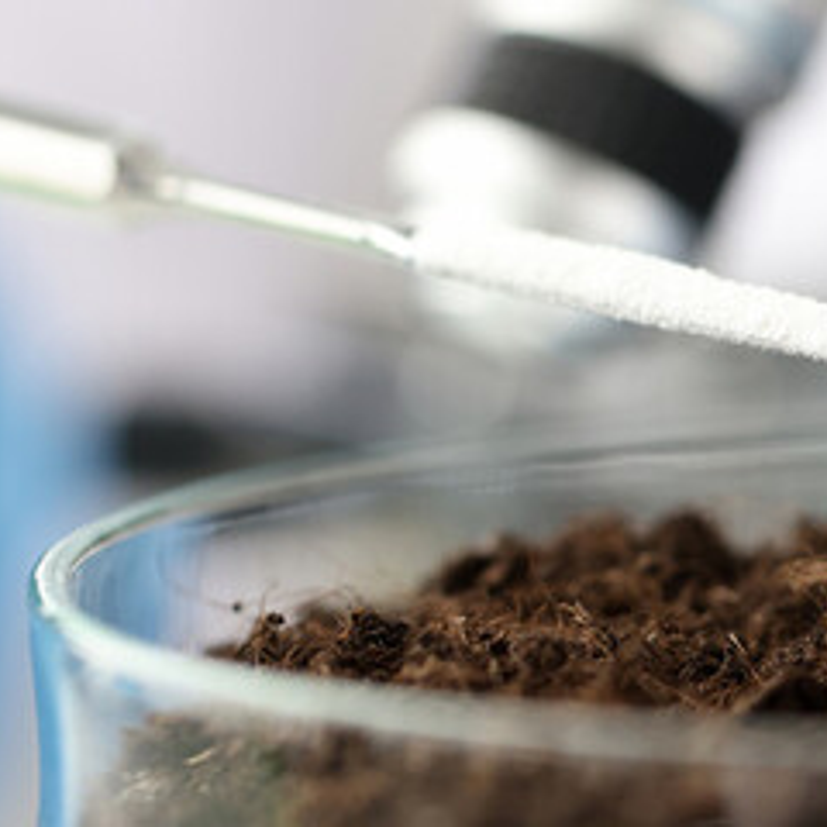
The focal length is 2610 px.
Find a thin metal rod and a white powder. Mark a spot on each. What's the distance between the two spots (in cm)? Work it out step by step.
Thin metal rod: at (284, 215), depth ≈ 13.3 cm
White powder: at (663, 294), depth ≈ 12.4 cm
Difference across the image ≈ 2.0 cm
Depth difference = 13.3 - 12.4 = 0.9 cm
Distance = sqrt(difference across the image^2 + depth difference^2) = sqrt(2.0^2 + 0.9^2) = 2.2 cm
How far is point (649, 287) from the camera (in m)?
0.12
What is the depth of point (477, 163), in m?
0.18
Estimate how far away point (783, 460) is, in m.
0.15
